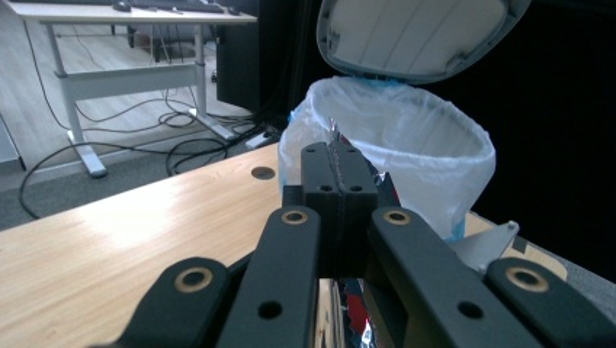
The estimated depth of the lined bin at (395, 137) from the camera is 16.7 inches.
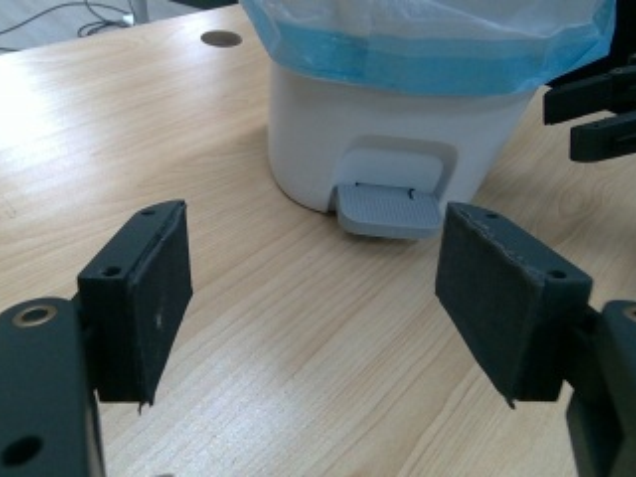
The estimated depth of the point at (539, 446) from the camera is 8.7 inches.
